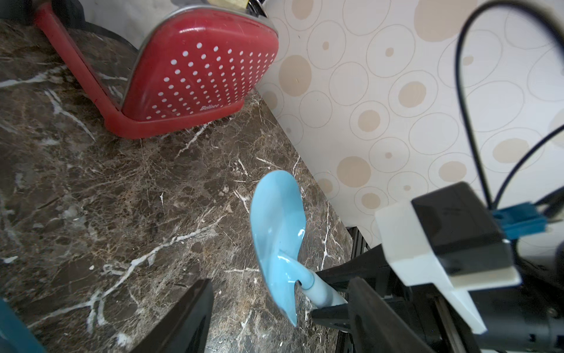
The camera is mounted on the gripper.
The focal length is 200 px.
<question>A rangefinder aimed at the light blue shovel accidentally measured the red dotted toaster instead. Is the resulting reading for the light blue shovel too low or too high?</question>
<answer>too high</answer>
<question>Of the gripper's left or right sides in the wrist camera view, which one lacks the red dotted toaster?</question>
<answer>right</answer>
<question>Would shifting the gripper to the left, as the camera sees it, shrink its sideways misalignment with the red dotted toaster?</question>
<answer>yes</answer>
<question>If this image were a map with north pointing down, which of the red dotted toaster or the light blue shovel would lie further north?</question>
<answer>the light blue shovel</answer>
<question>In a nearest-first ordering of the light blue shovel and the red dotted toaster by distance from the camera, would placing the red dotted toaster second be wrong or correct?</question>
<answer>correct</answer>
